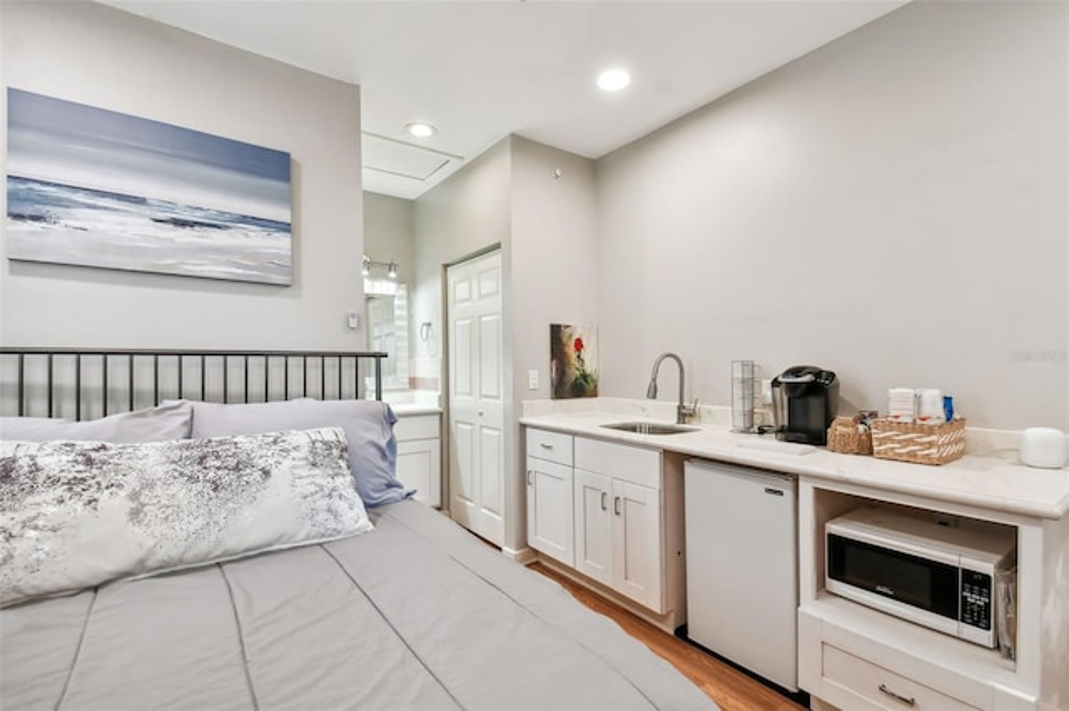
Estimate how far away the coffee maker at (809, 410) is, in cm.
204.3
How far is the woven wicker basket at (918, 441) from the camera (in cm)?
167.7
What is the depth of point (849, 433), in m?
1.852
